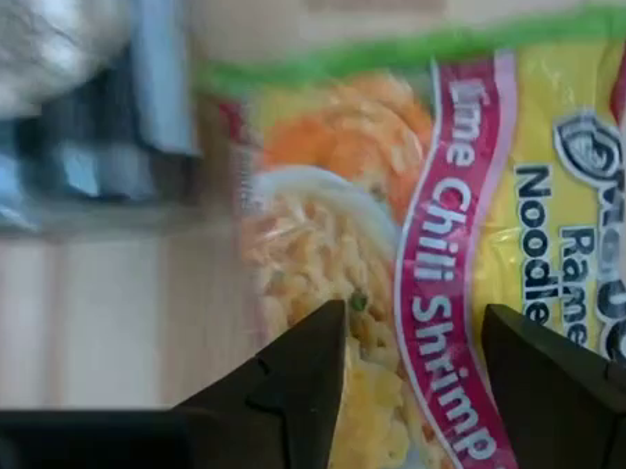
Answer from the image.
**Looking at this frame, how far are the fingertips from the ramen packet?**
1.6 inches

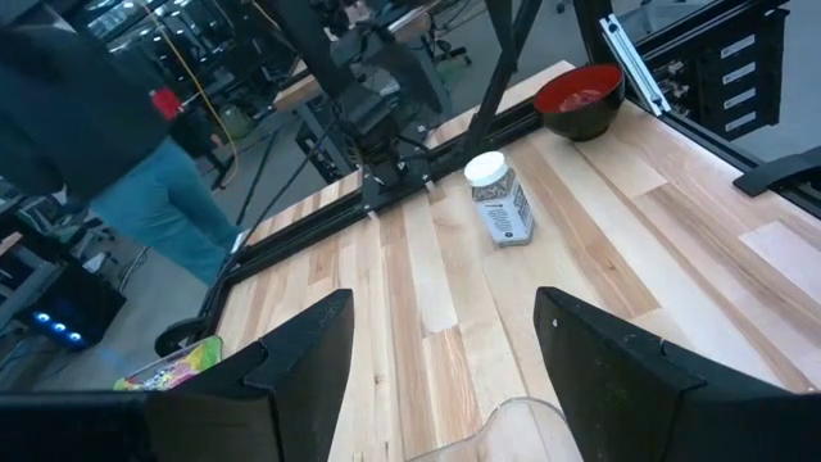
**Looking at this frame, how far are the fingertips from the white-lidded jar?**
13.9 inches

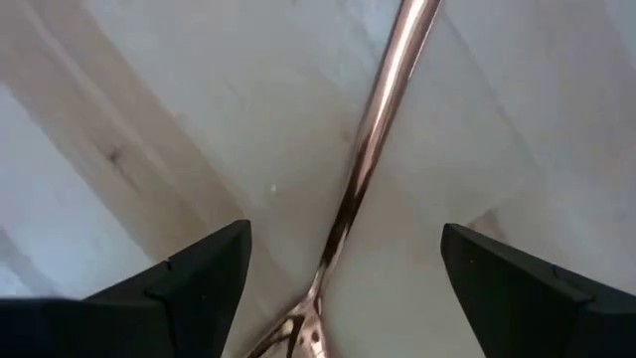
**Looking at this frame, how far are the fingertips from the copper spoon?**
1.9 inches

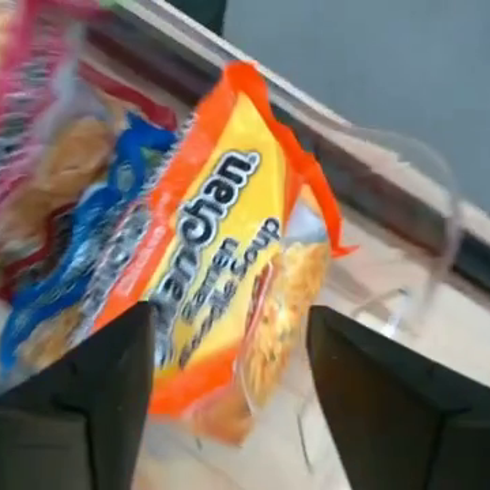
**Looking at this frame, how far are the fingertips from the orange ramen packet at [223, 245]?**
1.8 inches

